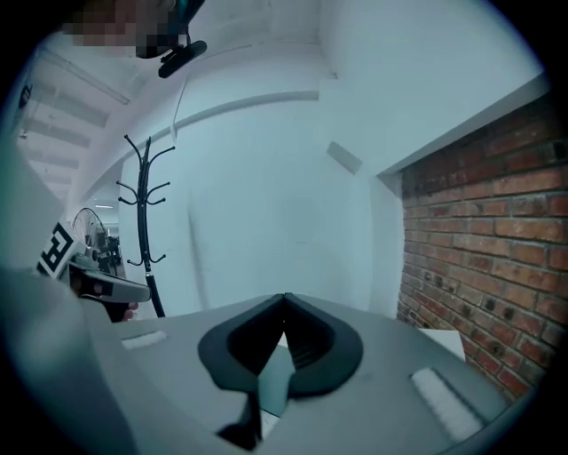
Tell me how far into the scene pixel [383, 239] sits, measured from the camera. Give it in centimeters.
63.0cm
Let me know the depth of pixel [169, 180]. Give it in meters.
0.897m
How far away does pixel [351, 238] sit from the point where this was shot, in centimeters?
78.1cm
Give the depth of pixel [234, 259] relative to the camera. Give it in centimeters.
85.3cm
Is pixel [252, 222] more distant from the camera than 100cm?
nope
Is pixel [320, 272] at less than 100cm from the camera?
yep
